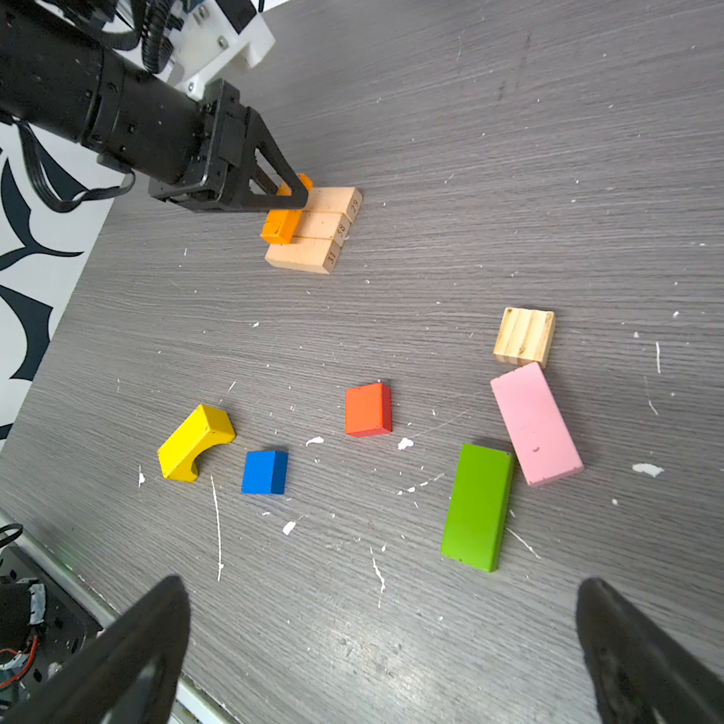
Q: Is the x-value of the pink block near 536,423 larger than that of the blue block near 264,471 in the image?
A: yes
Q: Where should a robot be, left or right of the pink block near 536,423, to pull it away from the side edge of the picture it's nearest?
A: left
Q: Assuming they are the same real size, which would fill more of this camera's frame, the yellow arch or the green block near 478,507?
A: the green block
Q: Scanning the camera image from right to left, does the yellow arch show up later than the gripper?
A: yes
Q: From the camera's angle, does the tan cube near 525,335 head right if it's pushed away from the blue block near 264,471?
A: yes
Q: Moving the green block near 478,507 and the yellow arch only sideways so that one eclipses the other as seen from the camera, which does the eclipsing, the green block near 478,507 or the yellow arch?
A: the green block
